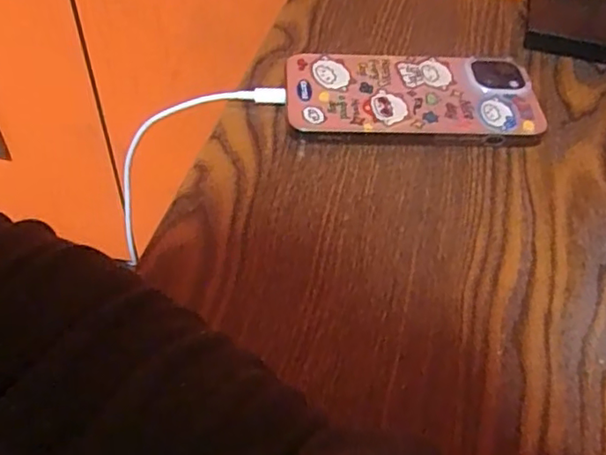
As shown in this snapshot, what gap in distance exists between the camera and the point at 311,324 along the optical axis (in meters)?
0.252

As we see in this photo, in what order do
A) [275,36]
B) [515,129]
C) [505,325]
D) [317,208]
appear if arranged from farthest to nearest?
1. [275,36]
2. [515,129]
3. [317,208]
4. [505,325]

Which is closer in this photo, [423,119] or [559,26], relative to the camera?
[423,119]

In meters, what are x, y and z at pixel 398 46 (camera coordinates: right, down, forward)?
(0.062, -0.117, 0.388)

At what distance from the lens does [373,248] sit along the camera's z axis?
0.913 ft

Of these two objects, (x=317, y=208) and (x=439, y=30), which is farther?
(x=439, y=30)

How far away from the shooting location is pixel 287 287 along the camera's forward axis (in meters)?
0.264

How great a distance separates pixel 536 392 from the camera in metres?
0.237

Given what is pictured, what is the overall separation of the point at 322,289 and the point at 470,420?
80 mm

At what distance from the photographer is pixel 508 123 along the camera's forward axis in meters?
0.324

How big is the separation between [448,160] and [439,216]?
4.0 centimetres

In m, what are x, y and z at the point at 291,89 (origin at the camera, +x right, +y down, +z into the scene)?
(-0.007, -0.076, 0.331)

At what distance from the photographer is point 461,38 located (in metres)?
0.396

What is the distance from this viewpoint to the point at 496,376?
0.242m

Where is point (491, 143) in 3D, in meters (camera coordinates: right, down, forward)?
(0.101, -0.045, 0.321)

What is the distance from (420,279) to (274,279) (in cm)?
6.6

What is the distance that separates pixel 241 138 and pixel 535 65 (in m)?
0.194

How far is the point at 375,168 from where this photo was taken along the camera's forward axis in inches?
12.27

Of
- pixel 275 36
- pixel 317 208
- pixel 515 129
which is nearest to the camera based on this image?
pixel 317 208

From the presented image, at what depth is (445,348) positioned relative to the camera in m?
0.248

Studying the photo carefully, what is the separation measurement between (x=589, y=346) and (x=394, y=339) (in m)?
0.083

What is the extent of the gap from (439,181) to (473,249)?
0.045 m

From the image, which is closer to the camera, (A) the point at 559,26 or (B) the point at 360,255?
(B) the point at 360,255
